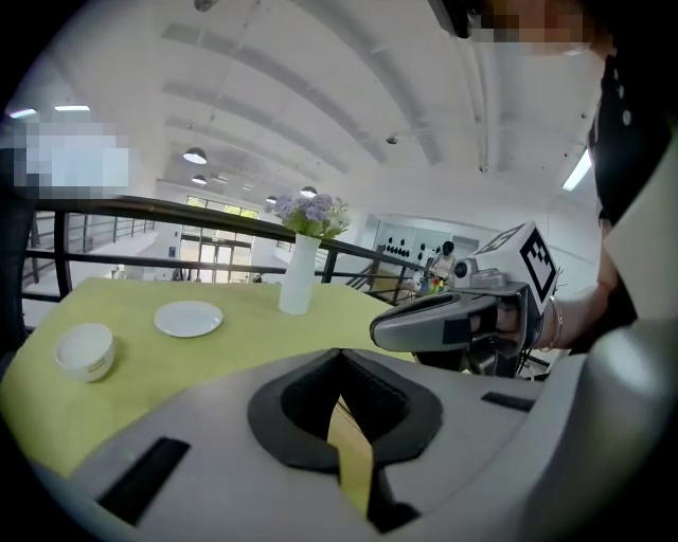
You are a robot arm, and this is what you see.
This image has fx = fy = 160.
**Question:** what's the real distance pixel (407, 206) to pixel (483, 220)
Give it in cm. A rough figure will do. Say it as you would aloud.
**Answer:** One hundred seventy-four centimetres

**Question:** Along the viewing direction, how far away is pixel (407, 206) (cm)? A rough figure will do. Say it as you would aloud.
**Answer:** Three hundred sixty-one centimetres

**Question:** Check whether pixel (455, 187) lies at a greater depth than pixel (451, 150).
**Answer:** Yes

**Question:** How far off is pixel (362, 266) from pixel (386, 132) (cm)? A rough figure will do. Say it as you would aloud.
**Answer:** Two hundred ninety-nine centimetres

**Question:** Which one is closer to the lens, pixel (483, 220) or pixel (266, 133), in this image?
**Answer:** Pixel (483, 220)

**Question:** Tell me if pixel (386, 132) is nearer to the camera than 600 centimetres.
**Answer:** Yes

